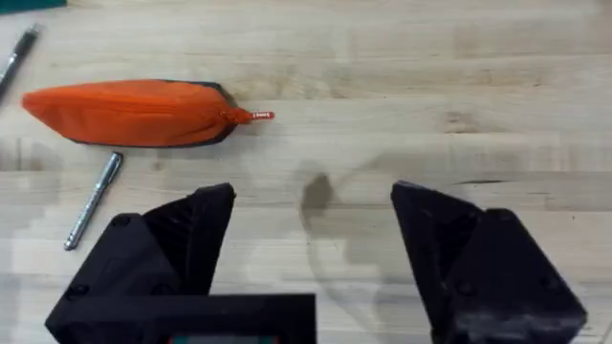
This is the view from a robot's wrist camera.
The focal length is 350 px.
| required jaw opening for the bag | 3.1 in |
